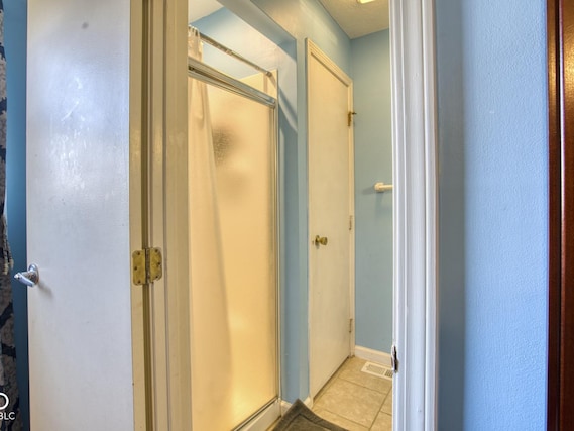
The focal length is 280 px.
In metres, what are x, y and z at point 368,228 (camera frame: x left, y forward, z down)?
(-0.64, 2.28, 0.10)

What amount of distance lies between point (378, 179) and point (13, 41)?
7.36ft

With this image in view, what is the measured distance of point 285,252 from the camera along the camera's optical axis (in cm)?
171

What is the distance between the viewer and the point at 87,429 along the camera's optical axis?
2.66 ft

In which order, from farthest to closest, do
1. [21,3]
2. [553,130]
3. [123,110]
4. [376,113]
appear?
[376,113] > [21,3] > [123,110] > [553,130]

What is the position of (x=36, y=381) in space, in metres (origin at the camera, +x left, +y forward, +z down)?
(0.93, 1.01, 0.61)

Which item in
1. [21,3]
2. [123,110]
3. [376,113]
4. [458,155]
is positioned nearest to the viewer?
[458,155]

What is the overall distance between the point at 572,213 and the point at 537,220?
0.15 feet

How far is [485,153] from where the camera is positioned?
468mm

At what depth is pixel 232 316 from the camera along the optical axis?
1426mm

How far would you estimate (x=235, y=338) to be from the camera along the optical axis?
144cm

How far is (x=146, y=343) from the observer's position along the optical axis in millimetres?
741

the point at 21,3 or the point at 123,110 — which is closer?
the point at 123,110

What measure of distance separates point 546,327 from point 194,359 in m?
1.21

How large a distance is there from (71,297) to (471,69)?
1.16m

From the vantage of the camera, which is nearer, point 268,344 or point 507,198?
point 507,198

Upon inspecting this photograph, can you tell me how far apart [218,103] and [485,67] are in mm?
1168

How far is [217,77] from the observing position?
132cm

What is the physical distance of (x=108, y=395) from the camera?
0.75 m

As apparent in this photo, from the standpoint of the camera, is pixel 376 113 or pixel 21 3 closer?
pixel 21 3

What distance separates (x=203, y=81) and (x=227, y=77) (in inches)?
5.6

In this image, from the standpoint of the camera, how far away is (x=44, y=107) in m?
0.96

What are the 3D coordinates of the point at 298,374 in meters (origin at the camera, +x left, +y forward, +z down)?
(-0.06, 1.65, 0.93)
